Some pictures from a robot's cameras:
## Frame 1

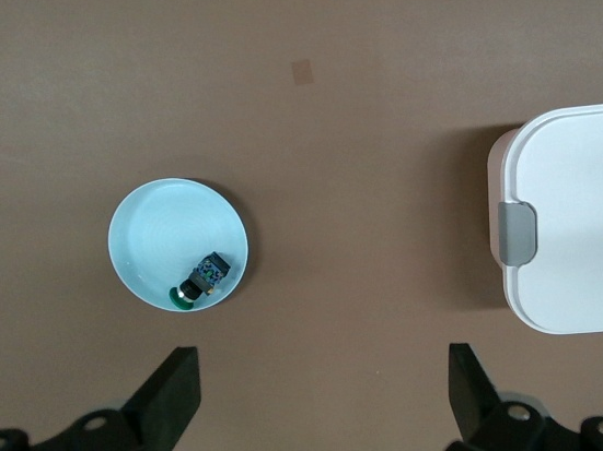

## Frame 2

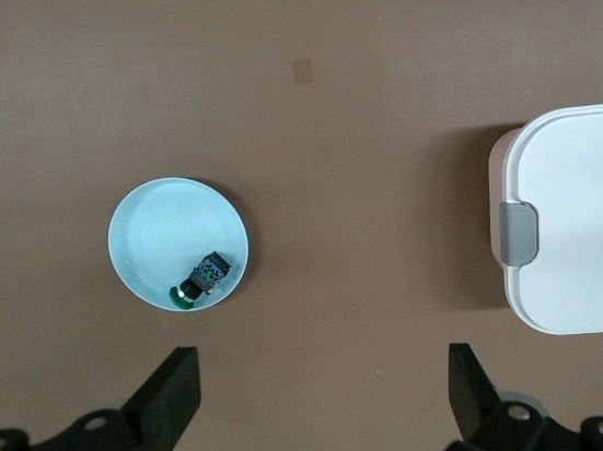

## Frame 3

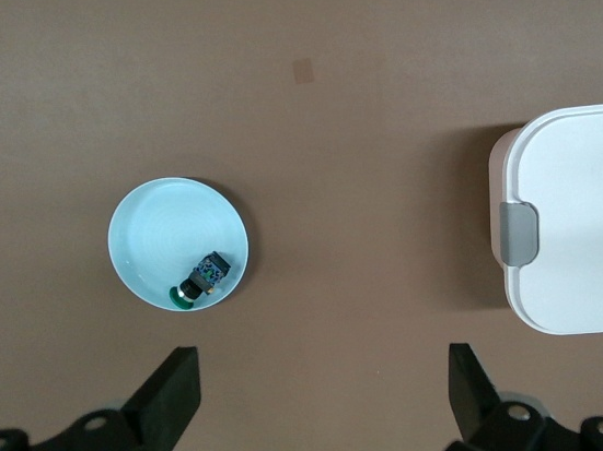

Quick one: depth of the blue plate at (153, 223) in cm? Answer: 57.3
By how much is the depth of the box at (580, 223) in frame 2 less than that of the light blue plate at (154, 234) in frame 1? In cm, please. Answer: 15.3
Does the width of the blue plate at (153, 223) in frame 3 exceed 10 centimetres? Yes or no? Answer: yes
